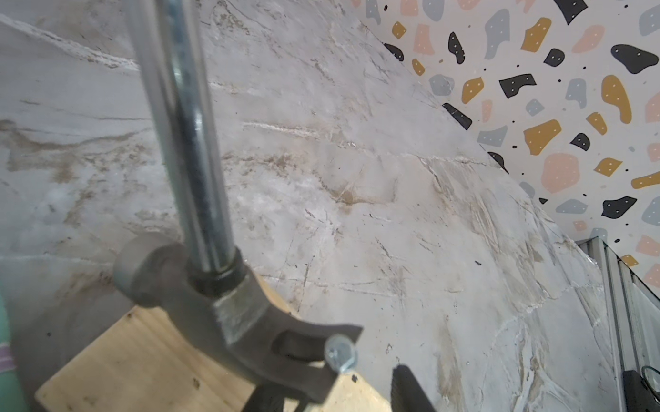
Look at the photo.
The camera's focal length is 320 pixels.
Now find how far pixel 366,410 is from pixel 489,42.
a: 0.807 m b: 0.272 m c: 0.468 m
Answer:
c
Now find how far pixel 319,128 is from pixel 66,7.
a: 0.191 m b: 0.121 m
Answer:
a
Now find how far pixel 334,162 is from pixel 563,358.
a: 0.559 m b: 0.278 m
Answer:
b
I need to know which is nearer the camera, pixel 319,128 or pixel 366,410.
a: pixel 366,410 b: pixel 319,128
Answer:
a
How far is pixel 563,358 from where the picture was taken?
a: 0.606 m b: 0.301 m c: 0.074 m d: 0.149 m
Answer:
b
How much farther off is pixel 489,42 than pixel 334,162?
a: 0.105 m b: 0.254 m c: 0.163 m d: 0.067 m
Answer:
c
